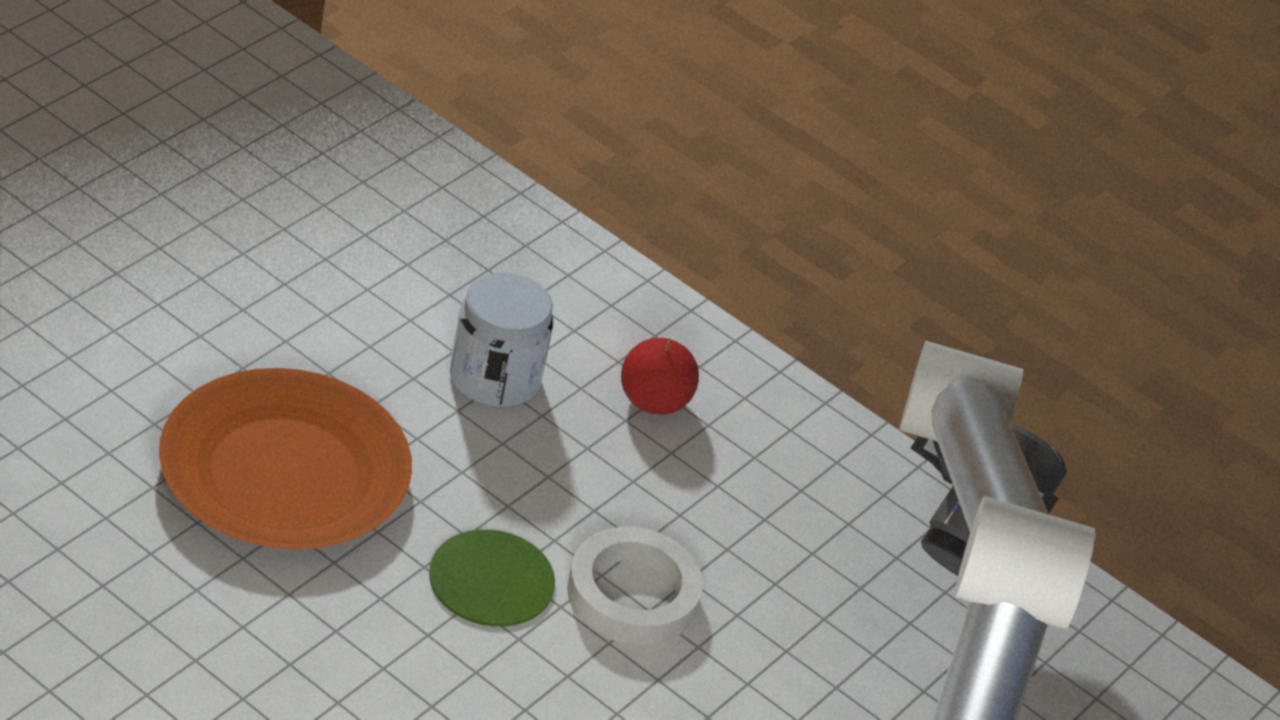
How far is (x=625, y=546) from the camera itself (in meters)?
2.594

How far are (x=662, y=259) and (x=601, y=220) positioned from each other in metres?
0.101

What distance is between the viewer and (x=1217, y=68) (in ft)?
14.805

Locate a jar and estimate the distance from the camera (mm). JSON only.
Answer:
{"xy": [502, 339], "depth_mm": 2657}

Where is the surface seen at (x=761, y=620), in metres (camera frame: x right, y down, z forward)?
(0.101, 0.217, 2.584)

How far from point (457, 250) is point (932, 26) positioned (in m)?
1.757

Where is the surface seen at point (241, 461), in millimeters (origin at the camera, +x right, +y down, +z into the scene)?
(-335, 85, 2608)

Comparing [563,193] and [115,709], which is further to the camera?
[563,193]

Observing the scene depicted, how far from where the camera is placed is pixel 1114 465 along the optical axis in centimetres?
385.7

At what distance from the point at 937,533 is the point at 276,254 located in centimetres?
67.0

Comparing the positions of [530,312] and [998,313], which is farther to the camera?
[998,313]

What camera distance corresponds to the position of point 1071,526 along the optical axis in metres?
2.072

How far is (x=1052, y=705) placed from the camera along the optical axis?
2.571 meters

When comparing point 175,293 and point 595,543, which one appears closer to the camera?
point 595,543

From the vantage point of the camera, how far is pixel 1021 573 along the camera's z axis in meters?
2.051

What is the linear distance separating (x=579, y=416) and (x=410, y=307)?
0.631 ft

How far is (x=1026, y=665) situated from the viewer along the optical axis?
2.085 metres

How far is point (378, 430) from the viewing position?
2.646 m
